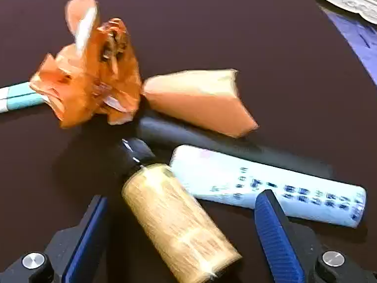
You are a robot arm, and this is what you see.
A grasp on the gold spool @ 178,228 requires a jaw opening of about 2 cm.
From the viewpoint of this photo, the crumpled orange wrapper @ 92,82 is 12 cm away.
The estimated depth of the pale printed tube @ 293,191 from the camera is 12 cm.
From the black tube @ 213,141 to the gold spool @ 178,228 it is 5 cm.
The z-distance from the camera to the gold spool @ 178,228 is 10 cm.
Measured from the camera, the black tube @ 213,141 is 14 cm away.
